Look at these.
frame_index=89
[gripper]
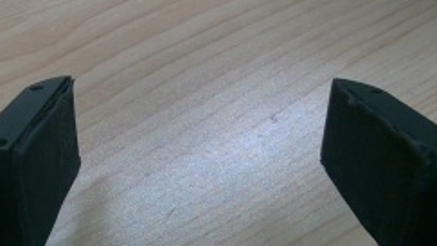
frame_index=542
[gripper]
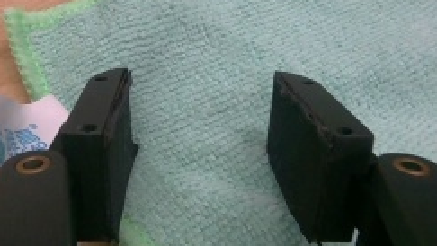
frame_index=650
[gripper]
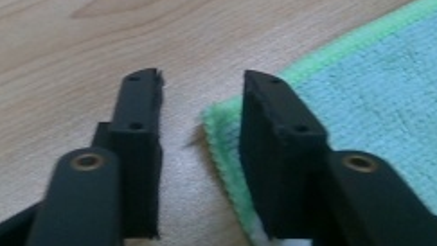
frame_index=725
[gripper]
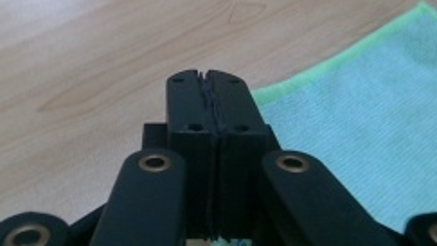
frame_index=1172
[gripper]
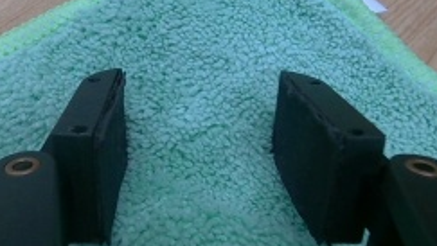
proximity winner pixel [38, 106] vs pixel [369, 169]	pixel [369, 169]
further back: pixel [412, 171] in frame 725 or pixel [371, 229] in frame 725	pixel [412, 171] in frame 725
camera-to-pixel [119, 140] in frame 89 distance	5.1 inches
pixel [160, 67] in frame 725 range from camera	8.6 inches
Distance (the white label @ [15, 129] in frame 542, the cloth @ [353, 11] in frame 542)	4.8 inches
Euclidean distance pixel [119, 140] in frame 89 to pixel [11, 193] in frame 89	2.5 inches
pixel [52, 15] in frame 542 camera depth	4.5 inches
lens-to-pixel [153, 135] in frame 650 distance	3.1 inches
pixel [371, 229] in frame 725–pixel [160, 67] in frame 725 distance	6.7 inches
